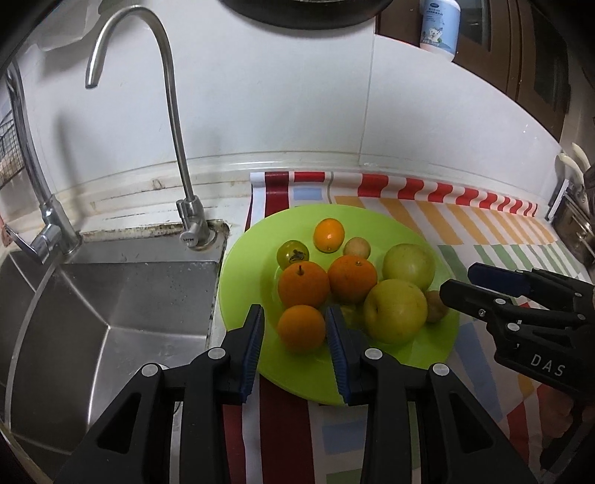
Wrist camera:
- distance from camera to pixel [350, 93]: 0.238 m.
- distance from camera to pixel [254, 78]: 0.219 m.
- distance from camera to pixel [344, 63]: 0.208 m.
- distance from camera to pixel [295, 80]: 0.225 m.
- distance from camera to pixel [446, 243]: 0.260 m.
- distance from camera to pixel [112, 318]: 0.189 m.
